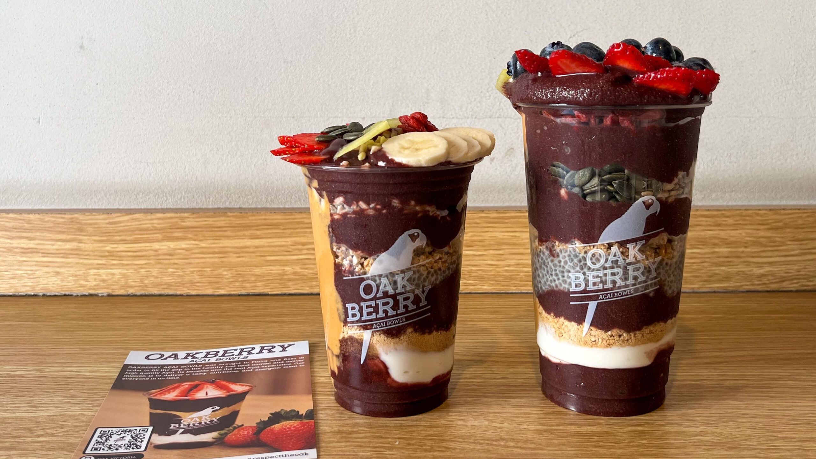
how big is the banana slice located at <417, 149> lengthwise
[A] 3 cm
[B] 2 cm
A
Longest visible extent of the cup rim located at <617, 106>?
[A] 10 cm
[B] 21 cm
A
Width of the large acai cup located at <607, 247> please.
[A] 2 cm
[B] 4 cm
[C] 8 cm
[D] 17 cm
C
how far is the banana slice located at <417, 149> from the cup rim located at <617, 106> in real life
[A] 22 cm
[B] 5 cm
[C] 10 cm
C
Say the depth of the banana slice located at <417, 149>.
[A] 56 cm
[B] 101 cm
A
